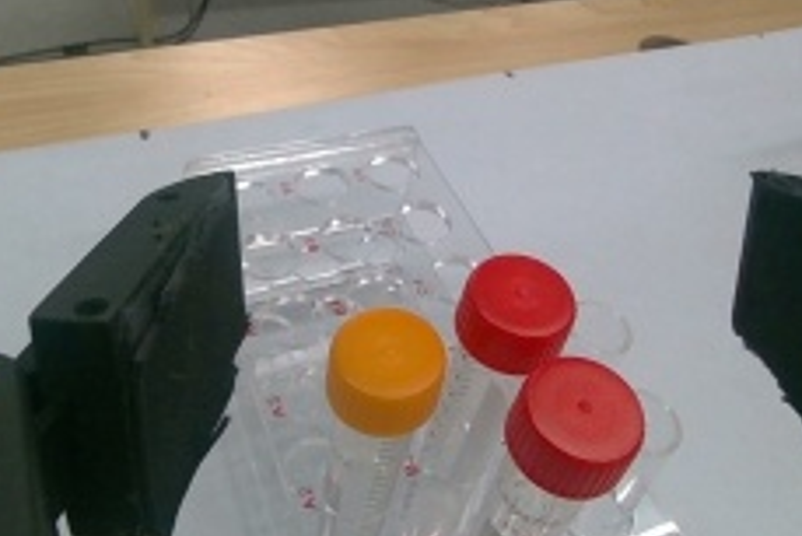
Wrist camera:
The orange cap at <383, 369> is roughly 2.0 cm across.
